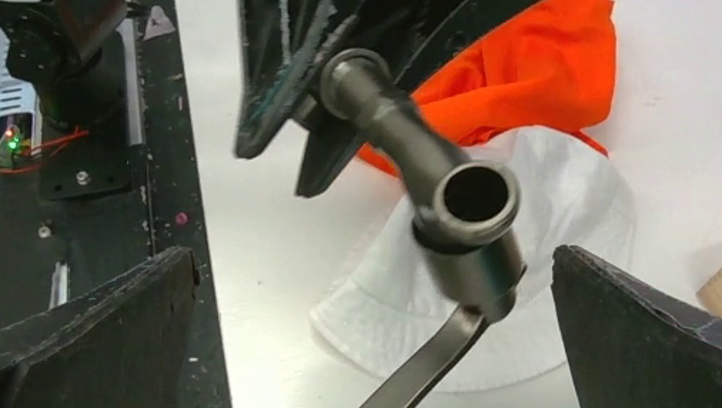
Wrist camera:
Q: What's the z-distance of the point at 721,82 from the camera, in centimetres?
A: About 63.6cm
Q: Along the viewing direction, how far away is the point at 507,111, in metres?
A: About 0.497m
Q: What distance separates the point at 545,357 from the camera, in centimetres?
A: About 44.8cm
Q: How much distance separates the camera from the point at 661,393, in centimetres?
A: About 9.2cm
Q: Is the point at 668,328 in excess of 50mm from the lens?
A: Yes
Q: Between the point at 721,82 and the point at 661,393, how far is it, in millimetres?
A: About 659mm
